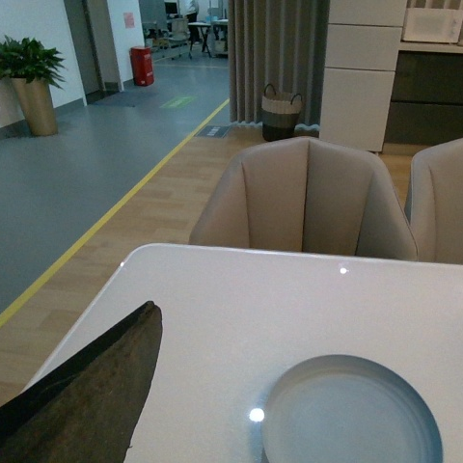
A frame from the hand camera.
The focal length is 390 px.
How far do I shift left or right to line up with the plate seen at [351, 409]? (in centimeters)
7.4 centimeters right.
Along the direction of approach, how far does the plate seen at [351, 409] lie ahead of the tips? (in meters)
0.218 meters.
